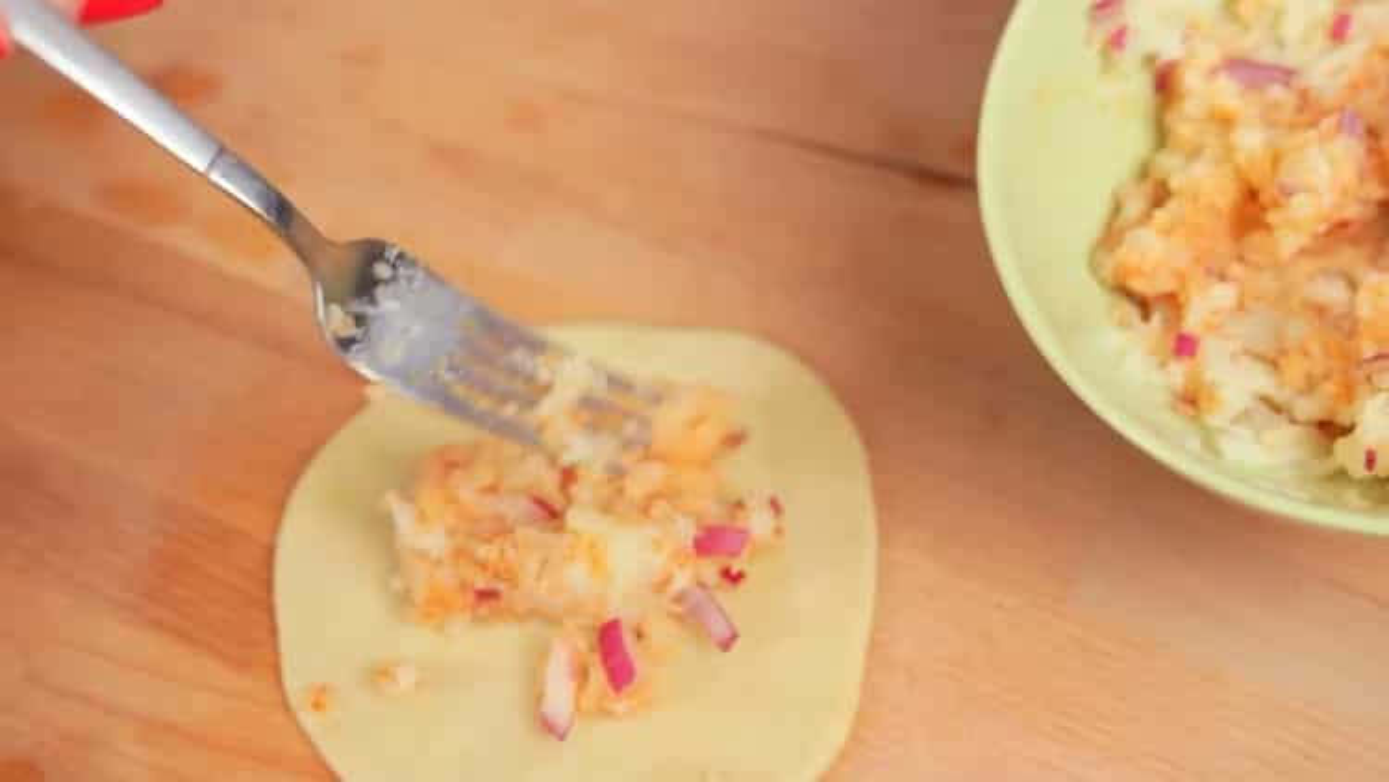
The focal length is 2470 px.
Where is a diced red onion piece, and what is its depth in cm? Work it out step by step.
Location: (560, 688)
Endpoints: (556, 738), (563, 640)
Size in pixels = √((563 - 556)² + (738 - 640)²) = 98 px
Real size ≈ 1.6 cm
Depth = focal length × real size / size in pixels = 2470 × 1.6 / 98 = 40.3 cm
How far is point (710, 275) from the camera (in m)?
0.453
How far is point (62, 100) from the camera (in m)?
0.501
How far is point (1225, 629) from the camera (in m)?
0.398
